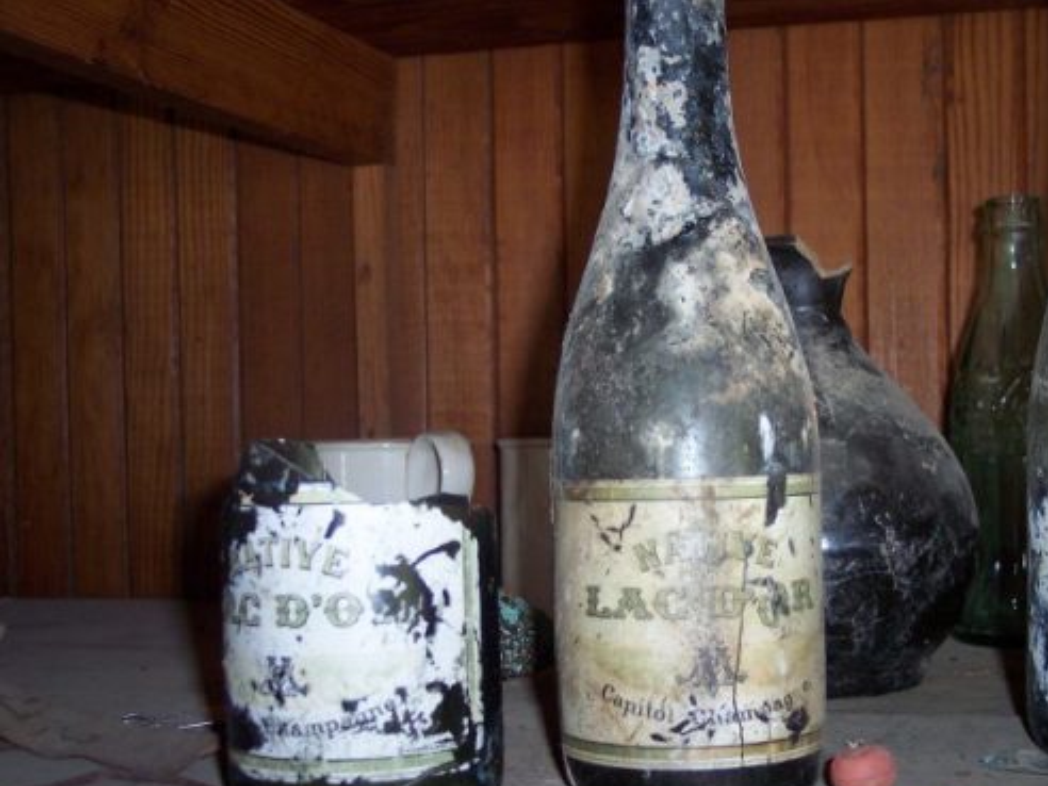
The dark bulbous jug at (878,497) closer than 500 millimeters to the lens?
no
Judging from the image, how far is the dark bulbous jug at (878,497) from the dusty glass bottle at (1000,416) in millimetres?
roughly 193 millimeters
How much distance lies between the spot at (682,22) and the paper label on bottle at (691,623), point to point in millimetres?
roughly 199 millimeters
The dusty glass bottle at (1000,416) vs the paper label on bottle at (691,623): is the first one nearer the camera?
no
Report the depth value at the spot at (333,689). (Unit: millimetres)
roughly 648 millimeters
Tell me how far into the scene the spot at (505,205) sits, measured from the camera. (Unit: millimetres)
roughly 1074 millimeters
